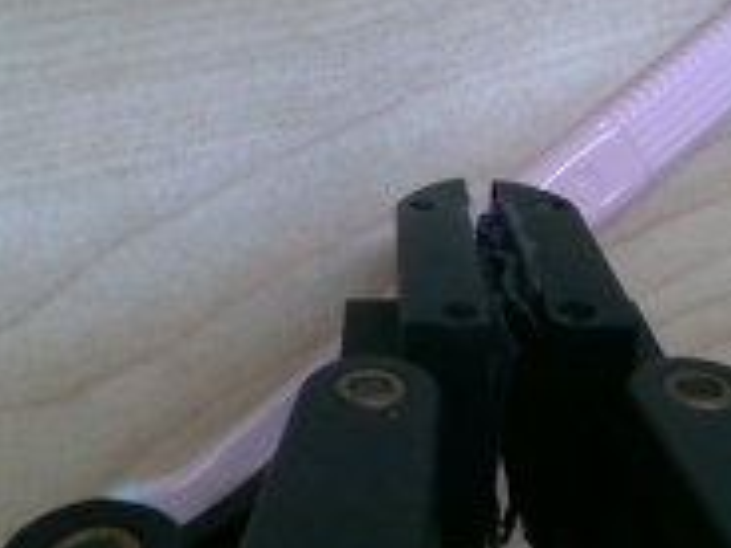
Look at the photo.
Where along the depth axis is the spot at pixel 77,117, counting from the camera? Answer: 11.1 cm.
Which object lies further away from the lens, the spot at pixel 141,542 or the spot at pixel 319,172? Answer: The spot at pixel 319,172.
Please tell me whether the spot at pixel 585,29 or the spot at pixel 582,228 is farther from the camera. Answer: The spot at pixel 585,29.
Measure the straight-line distance from the spot at pixel 585,29 to the spot at pixel 77,117. Answer: 7.0 cm.
